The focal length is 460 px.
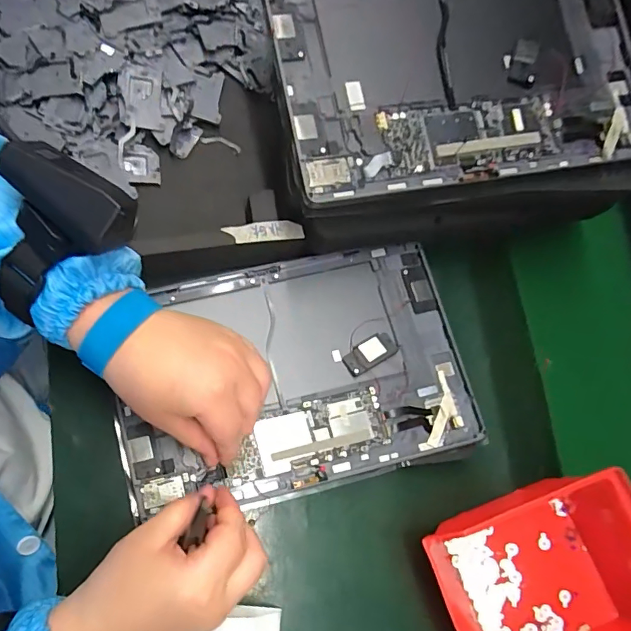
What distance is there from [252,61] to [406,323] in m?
0.250

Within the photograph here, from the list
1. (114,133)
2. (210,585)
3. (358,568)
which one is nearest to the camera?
(210,585)

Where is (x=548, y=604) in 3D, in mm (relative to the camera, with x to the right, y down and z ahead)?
(168, 213, 337)

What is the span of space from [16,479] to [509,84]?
49.2 centimetres

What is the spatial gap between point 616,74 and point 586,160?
7.5 cm

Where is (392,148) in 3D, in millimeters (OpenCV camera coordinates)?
(46, -105, 348)

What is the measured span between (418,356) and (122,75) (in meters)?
0.318

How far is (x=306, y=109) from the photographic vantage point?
33.9 centimetres

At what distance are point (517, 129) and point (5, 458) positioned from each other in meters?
0.461

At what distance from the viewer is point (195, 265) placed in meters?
0.347

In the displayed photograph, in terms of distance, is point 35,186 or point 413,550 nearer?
point 35,186

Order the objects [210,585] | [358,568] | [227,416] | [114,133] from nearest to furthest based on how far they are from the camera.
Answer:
[210,585]
[227,416]
[358,568]
[114,133]

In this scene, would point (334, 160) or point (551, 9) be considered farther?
point (551, 9)

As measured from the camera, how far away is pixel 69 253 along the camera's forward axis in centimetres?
23.7

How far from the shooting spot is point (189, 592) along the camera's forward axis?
210 millimetres

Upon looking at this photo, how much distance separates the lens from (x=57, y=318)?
0.794ft

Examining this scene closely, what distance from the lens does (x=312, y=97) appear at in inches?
13.49

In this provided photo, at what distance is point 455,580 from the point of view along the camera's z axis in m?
0.330

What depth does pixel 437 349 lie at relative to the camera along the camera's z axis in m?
0.376

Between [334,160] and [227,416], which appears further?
[334,160]

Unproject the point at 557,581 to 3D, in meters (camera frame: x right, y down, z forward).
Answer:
(0.177, 0.199, 0.345)

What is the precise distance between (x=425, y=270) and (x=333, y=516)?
0.205 m

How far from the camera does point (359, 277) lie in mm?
383
